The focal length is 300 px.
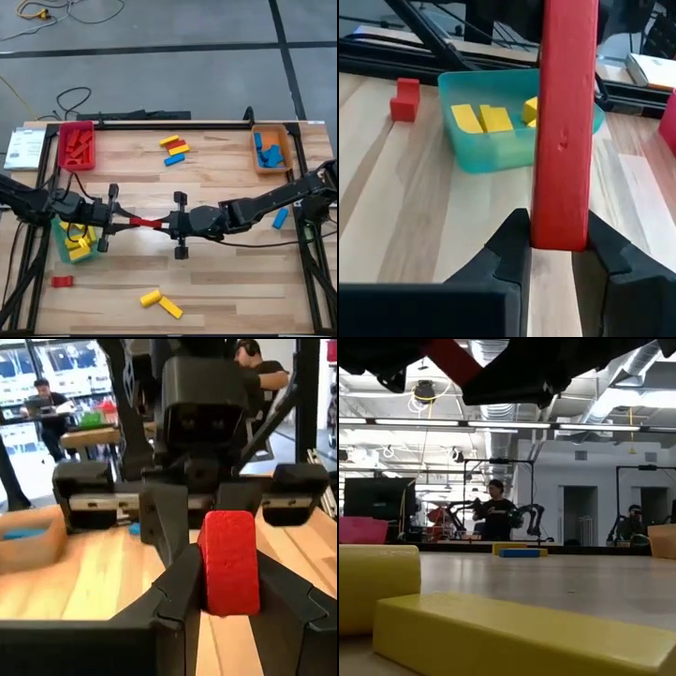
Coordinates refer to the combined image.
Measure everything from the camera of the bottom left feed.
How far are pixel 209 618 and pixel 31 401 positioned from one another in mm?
3525

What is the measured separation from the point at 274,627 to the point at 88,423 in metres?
2.013

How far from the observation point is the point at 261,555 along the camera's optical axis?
94 mm

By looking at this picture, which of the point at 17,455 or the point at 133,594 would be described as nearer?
the point at 133,594

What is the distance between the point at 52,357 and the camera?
11.560 ft

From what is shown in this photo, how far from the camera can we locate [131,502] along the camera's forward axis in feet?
0.685

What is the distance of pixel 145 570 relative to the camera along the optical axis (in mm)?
502

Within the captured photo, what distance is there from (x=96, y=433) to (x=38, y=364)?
226.5 cm

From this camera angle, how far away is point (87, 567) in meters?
0.542

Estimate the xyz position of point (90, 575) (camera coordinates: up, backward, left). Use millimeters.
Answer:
(-114, -519, 129)

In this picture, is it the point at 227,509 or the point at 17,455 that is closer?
the point at 227,509

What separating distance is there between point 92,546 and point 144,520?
0.430 meters

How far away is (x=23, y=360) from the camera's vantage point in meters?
3.536

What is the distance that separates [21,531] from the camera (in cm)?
63.9

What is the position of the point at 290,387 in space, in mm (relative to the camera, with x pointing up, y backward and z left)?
(238, -581, -242)

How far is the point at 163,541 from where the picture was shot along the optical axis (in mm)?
186

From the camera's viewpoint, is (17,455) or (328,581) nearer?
(328,581)
